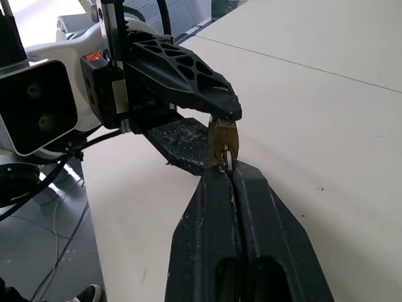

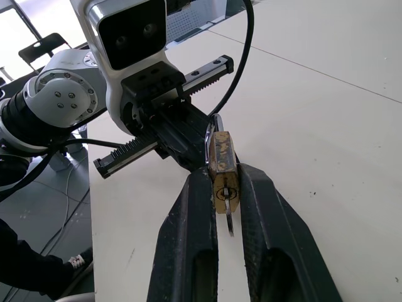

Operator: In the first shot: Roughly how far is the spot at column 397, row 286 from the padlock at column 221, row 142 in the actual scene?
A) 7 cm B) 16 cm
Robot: B
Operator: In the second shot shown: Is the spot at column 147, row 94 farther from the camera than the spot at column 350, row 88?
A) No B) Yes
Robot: A
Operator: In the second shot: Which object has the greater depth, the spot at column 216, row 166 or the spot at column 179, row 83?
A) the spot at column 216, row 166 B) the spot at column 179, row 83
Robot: B
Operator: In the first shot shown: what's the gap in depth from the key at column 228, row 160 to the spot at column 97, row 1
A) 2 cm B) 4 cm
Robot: B
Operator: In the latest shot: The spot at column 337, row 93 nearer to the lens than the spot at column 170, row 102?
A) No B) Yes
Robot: A
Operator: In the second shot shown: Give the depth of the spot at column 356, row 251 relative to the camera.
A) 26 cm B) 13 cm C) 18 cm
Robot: C
